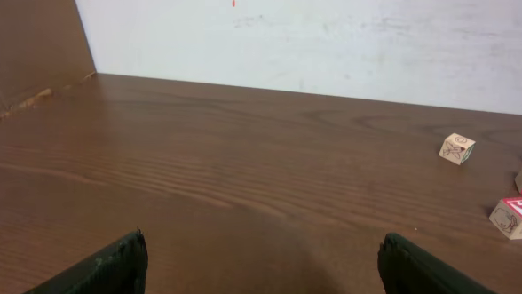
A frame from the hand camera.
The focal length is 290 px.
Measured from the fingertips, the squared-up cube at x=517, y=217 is 13 in away.
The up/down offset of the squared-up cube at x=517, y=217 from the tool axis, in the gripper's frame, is 5 in down.
